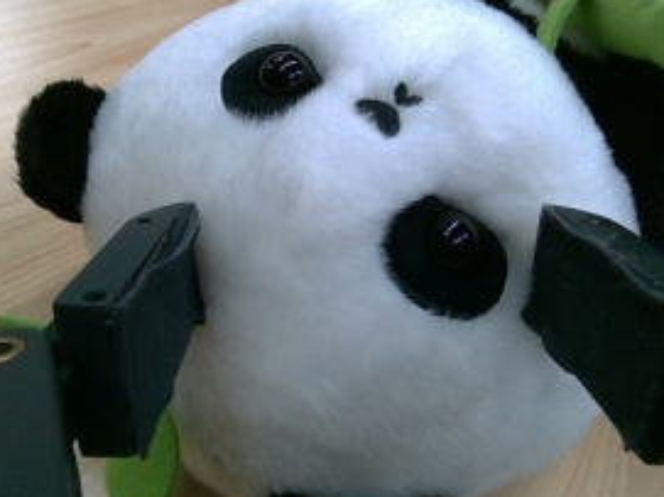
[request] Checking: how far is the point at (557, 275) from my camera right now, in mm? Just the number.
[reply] 88
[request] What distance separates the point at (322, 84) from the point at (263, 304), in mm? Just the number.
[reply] 49
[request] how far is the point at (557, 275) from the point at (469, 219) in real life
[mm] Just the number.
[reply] 24
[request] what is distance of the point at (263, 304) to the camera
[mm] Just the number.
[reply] 107
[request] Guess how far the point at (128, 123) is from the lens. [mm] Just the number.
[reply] 125
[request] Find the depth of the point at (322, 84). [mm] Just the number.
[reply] 114
